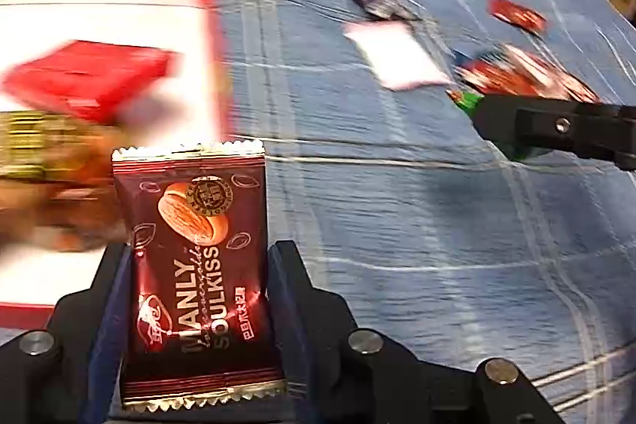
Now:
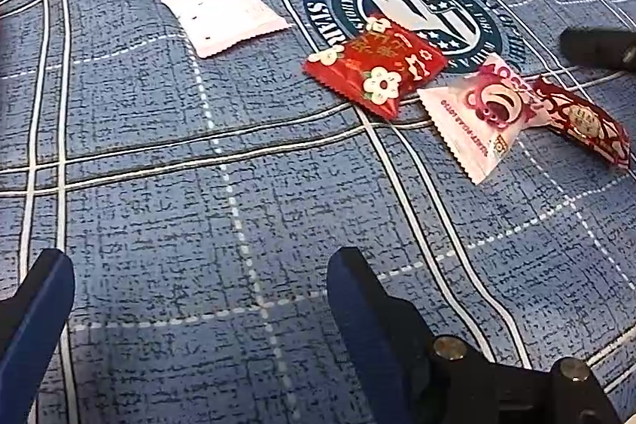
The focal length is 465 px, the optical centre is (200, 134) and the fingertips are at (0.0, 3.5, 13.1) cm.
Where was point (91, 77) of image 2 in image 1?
[299, 81]
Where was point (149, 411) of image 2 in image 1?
[385, 326]
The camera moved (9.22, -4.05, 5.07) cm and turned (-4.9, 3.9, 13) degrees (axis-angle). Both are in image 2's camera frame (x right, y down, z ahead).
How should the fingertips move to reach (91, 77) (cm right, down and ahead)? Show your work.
Same point in image 1: (299, 81)
Lens distortion: small
Without the rotation = (299, 81) rotated by (4.9, -3.9, -13) degrees = (249, 24)
Shift in x = 249 − 91 = 158 px
Pixels from centre = 249 − 200 = 49 px
Depth = (focal length × move right − pixels from centre × move ahead) ÷ shift = (465 × 9.22 − 49 × 5.07) ÷ 158 = (4287.3 − 248.43) ÷ 158 = 4038.87 ÷ 158 = 25.6 cm
Right of the camera = (x − centre x) × depth ÷ focal length = (91 − 200) × 25.6 ÷ 465 = -6.0 cm
Down from the camera = (y − centre y) × depth ÷ focal length = (77 − 134) × 25.6 ÷ 465 = -3.1 cm
From the fingertips = (right, down, depth) − fingertips = (-6.0, -3.1, 25.6) − (0.0, 3.5, 13.1) = (-6.0, -6.6, 12.5) cm
Between the fingers? no
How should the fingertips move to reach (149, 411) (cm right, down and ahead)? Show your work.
Same point in image 1: (385, 326)
Lens distortion: too large to triangulate
Depth by eye ≈ 13.0 cm
Right of the camera ≈ -1.6 cm
Down from the camera ≈ 8.9 cm
From the fingertips = (right, down, depth) − fingertips = (-1.6, 8.9, 13.0) − (0.0, 3.5, 13.1) = (-1.6, 5.4, -0.1) cm
Between the fingers? no
